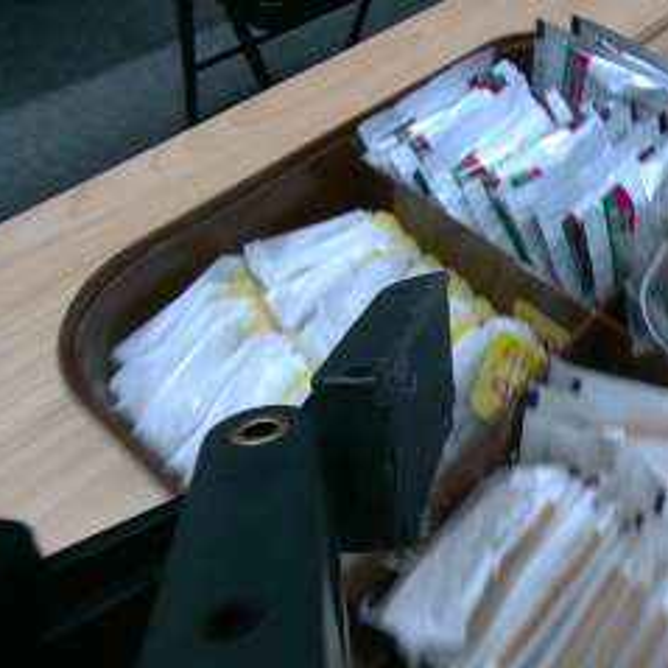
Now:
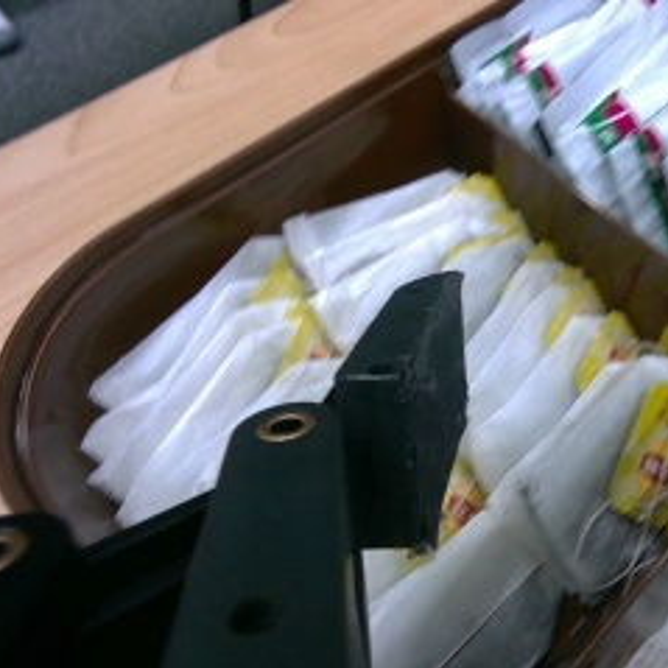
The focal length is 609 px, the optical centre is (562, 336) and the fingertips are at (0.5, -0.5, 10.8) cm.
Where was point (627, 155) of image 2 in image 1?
[477, 189]
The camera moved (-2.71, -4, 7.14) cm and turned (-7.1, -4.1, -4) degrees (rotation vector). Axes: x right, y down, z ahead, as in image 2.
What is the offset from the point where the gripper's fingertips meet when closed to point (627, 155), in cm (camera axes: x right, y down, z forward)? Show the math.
Same point in image 1: (477, 189)
Lens distortion: small
Corrected for the turn = (477, 189) rotated by (7.1, 4.1, 4) degrees = (532, 103)
Parallax in x = 532 - 627 = -95 px
Pixels from centre = 532 - 562 = -30 px
Depth = (focal length · move right - pixels from centre · move ahead) / parallax = (609 · (-2.71) - (-30) · 7.14) / (-95) = (-1650.39 - (-214.2)) / (-95) = -1436.19 / (-95) = 15.1 cm
Right of the camera = (x - centre x) · depth / focal length = (627 - 562) · 15.1 / 609 = 1.6 cm
Down from the camera = (y - centre y) · depth / focal length = (155 - 336) · 15.1 / 609 = -4.5 cm
Offset = (right, down, depth) - fingertips = (1.6, -4.5, 15.1) - (0.5, -0.5, 10.8) = (1.1, -4.0, 4.3) cm
Between the fingers? no
